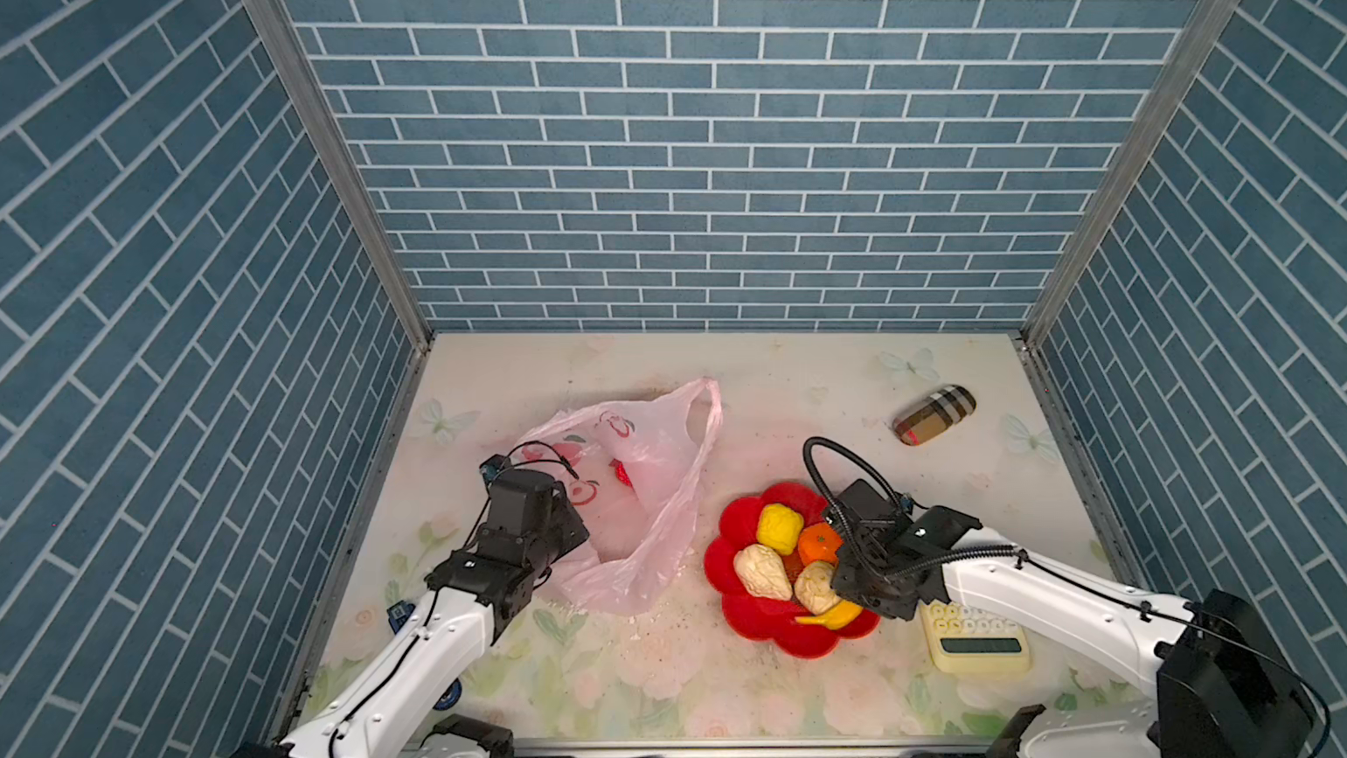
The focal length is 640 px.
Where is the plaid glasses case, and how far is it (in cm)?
(949, 404), 108.8 cm
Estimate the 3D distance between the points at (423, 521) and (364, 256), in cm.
46.1
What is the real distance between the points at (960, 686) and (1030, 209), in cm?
75.2
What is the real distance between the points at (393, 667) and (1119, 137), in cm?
115.4
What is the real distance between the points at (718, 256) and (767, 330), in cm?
19.3
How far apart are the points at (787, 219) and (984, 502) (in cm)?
55.4
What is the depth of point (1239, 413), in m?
0.799
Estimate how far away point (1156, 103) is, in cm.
90.8
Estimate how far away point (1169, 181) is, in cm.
92.2
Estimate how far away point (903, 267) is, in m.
1.157
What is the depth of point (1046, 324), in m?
1.238
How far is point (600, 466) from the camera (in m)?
1.033
